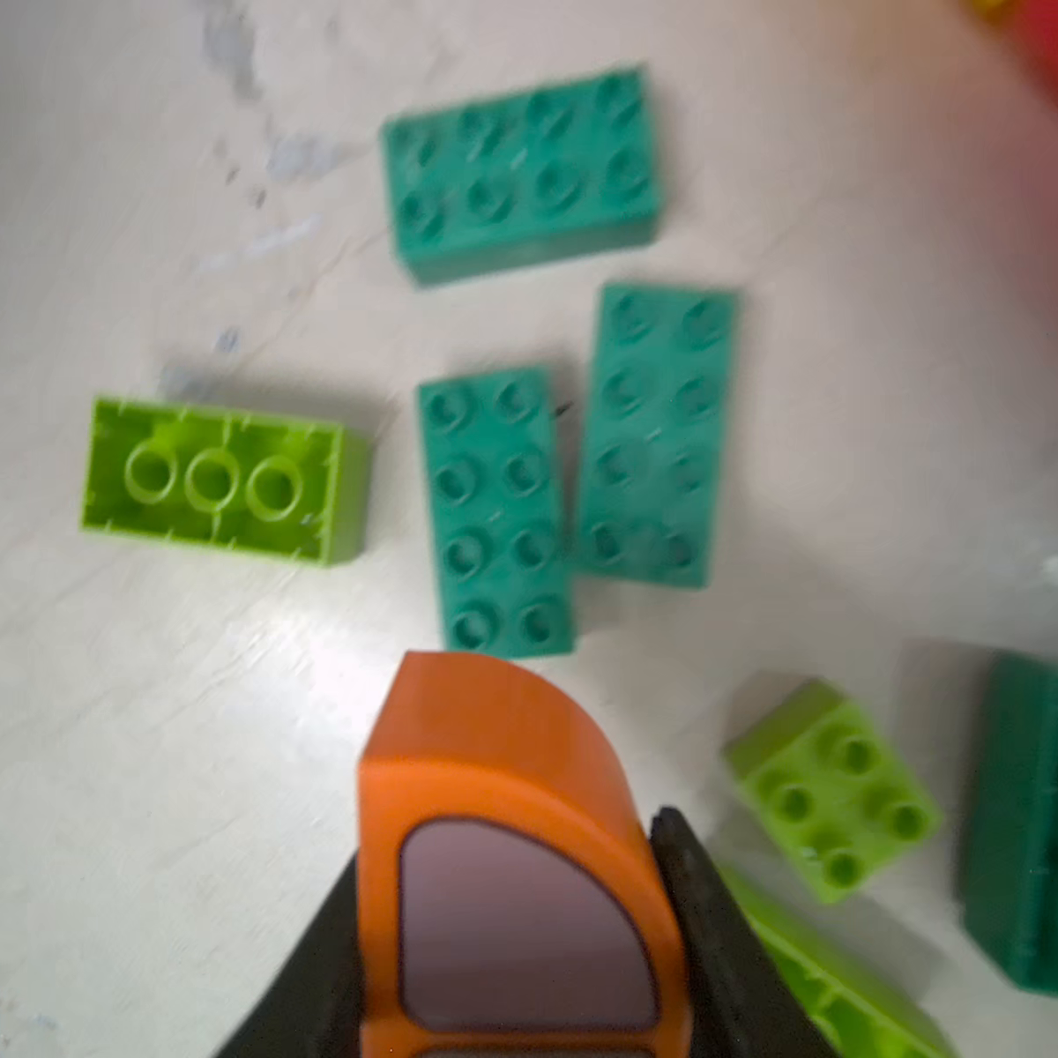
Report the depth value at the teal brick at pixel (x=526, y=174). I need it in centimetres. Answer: 14
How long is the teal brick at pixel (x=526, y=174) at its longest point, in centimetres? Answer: 6
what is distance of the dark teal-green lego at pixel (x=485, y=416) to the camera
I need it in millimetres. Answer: 140
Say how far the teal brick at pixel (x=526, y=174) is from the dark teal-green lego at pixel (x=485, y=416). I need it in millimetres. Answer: 54
